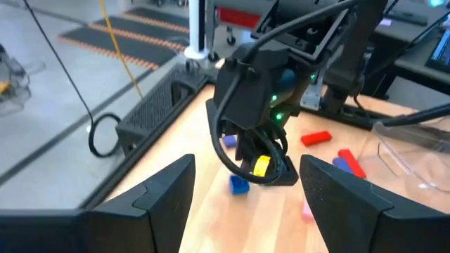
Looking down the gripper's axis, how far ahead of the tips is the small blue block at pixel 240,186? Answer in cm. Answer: The gripper's remaining advance to be level with the small blue block at pixel 240,186 is 27.1 cm.
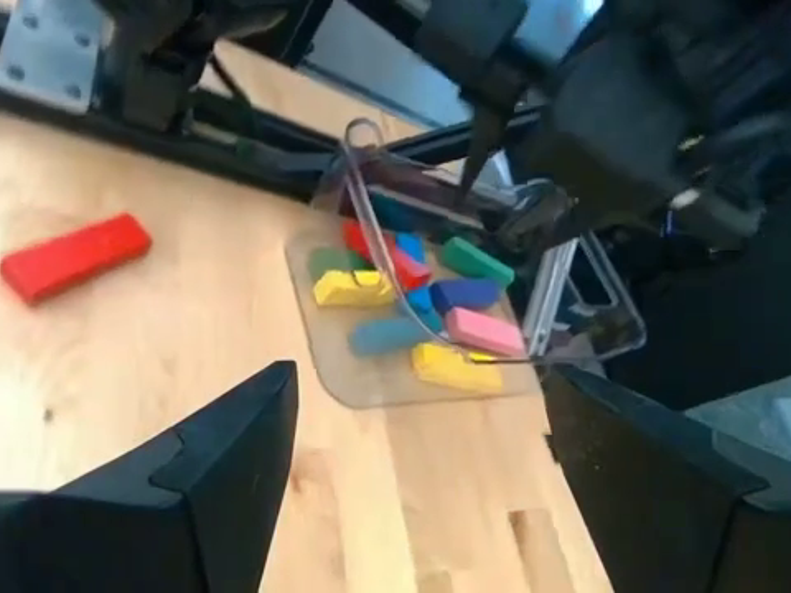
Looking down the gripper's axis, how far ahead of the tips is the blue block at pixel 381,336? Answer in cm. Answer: The gripper's remaining advance to be level with the blue block at pixel 381,336 is 27.2 cm.
